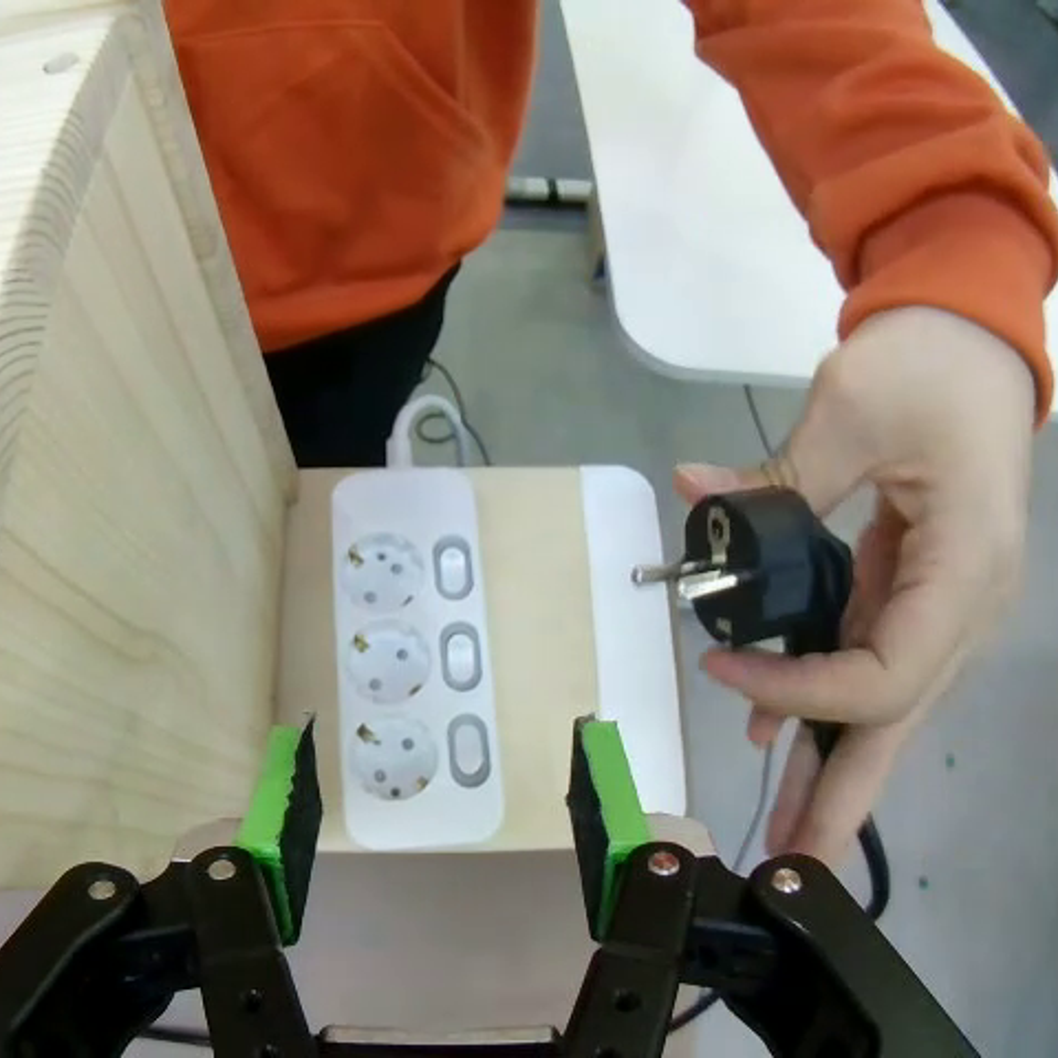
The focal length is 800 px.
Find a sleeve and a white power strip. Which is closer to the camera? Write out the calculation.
Sleeve: at (918, 181), depth ≈ 19.1 cm
White power strip: at (422, 781), depth ≈ 33.3 cm
Depths: 19.1 < 33.3
Answer: sleeve
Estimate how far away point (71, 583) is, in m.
0.15
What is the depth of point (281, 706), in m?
0.38
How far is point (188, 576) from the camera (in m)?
0.24
